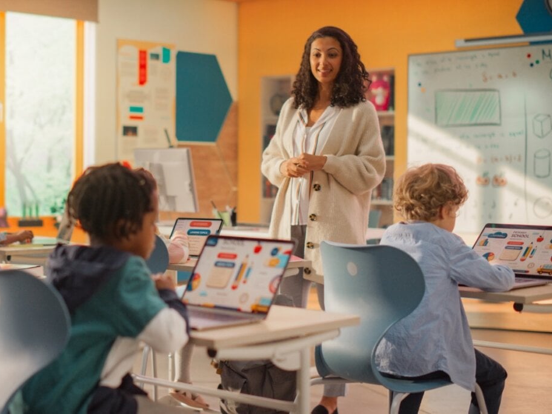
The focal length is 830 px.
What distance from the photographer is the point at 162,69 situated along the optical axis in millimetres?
7551

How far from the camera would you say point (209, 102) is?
7915mm

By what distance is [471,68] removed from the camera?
651 cm

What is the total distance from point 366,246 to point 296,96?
1380mm

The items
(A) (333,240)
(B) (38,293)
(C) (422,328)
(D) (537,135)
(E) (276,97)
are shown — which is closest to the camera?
(B) (38,293)

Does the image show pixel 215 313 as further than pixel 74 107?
No

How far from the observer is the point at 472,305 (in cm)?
634

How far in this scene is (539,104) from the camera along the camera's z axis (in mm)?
6219

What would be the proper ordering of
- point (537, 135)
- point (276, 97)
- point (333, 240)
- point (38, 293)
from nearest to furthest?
point (38, 293)
point (333, 240)
point (537, 135)
point (276, 97)

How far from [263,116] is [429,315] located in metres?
5.63

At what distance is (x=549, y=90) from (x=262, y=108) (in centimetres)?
282

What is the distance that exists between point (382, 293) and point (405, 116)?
15.2ft

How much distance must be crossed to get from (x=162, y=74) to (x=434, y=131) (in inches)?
99.3

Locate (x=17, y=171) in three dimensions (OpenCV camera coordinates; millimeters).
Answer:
(-2212, -306, 7103)

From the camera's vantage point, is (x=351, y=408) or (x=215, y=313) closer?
(x=215, y=313)

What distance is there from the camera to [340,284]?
2.63m

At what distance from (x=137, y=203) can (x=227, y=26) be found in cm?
635

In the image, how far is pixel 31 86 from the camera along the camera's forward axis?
7100mm

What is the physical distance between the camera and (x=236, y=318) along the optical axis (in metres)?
2.01

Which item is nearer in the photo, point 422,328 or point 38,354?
point 38,354

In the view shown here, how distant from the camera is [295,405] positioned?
2.26 m

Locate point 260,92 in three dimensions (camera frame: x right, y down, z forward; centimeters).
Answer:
(-15, -110, 798)

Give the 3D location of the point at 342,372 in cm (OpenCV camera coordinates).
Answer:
(21, 52, 261)
